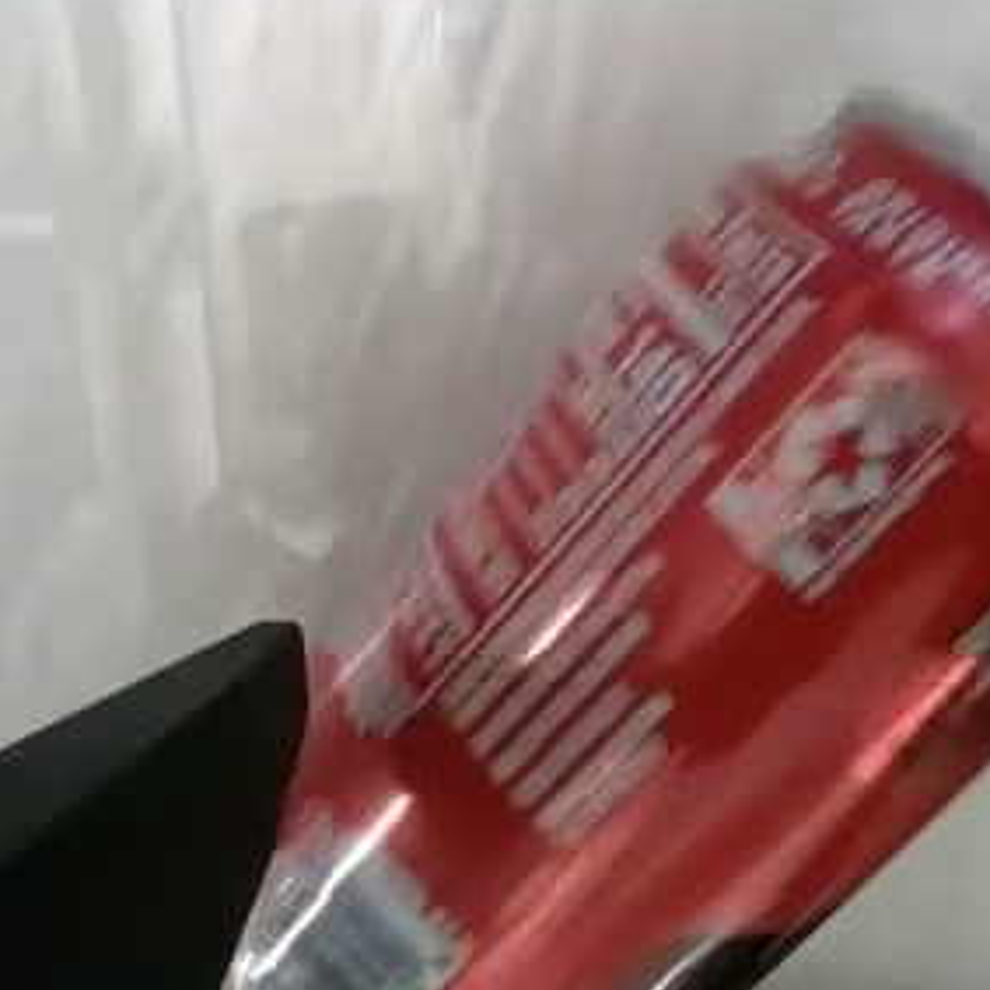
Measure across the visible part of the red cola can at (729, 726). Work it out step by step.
Actual size ≈ 5.0 cm
Endpoints: (488, 478), (873, 874)
Size in pixels = sqrt((873 - 488)^2 + (874 - 478)^2) = 552 px
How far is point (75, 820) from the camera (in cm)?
6.9
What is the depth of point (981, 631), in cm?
9.4
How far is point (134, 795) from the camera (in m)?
0.076
